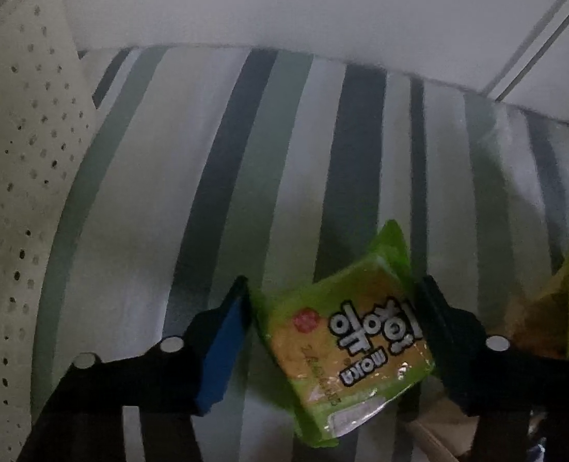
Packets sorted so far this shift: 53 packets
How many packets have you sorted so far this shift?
I have sorted 53 packets so far this shift.
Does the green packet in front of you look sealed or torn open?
Sealed shut
Please compute the straight-line distance between the surface at (528, 383) and the surface at (534, 283). (Unit: cm) Tell me briefly.
13.4 cm
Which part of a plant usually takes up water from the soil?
A plant usually takes up water through its roots.
What's the distance between the surface at (315, 72) and the surface at (180, 144)? (Unit: cm) Tell me briefly.
About 9.0 cm, straight-line.
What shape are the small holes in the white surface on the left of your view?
The small holes are round.
How much distance lies between the striped tablecloth at (233, 173) and the surface at (114, 279), point to point? (Unit: cm) Tell me briefly.
Straight line: 7.6 cm.
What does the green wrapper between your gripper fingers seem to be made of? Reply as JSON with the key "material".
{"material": "plastic"}
